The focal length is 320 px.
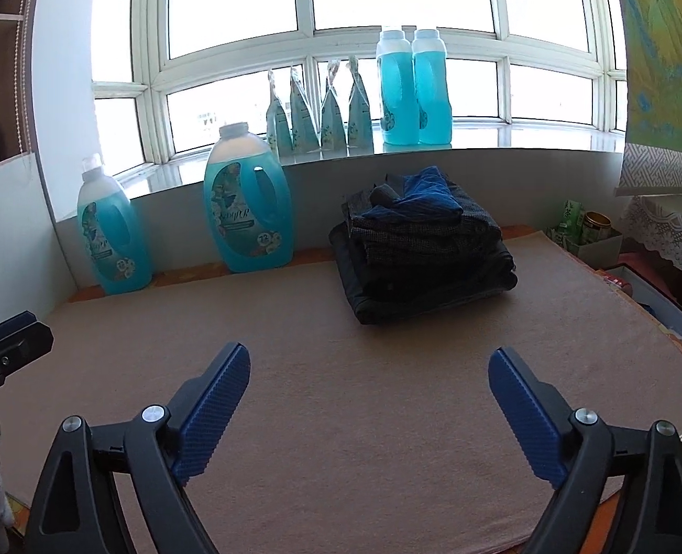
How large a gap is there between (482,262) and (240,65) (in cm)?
122.9

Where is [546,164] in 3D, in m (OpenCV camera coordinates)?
(0.472, -0.257, 0.603)

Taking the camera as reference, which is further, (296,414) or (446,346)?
(446,346)

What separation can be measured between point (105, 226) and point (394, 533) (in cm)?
70.4

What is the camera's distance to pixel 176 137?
123.1 centimetres

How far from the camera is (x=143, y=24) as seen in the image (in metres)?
0.872

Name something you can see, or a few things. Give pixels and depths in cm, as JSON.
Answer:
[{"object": "big blue soap bottle", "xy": [248, 212], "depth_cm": 55.3}, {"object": "pink-brown desk mat", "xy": [365, 427], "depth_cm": 28.6}]

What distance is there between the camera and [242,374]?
106mm

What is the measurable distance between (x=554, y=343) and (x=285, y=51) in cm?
131.9

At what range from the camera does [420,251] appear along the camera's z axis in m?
0.391

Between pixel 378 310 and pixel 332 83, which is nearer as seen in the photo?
pixel 378 310

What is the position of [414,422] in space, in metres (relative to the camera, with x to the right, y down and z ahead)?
(0.068, 0.141, 0.282)

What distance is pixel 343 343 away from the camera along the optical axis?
0.398m

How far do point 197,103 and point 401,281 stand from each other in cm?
129.3

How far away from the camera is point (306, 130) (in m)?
0.699

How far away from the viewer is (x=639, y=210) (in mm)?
635

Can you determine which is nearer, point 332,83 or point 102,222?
point 102,222

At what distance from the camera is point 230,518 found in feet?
0.672
